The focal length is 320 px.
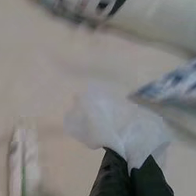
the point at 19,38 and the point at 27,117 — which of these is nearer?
the point at 27,117

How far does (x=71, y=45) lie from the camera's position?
1.517 ft

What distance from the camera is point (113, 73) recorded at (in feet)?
1.35

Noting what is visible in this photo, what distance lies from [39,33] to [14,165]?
0.881 feet

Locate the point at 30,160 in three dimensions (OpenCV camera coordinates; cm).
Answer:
(-5.6, 5.3, 26.1)

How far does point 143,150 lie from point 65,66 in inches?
12.91

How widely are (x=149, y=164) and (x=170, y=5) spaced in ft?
1.41

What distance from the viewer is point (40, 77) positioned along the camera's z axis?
37.7cm

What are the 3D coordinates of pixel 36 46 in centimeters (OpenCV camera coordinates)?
(-8.5, -7.0, 44.2)

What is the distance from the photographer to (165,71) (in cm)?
43.9

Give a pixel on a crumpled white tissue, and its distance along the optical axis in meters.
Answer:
[115, 130], 0.102 meters

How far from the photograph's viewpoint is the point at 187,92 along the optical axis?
14.94 inches

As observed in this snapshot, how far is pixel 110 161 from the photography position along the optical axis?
87 mm

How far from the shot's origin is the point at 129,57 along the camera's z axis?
18.04 inches

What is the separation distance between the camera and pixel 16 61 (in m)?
0.40

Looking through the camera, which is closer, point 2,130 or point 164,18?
point 2,130

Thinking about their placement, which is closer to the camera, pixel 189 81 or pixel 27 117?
pixel 27 117

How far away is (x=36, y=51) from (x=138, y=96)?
0.16m
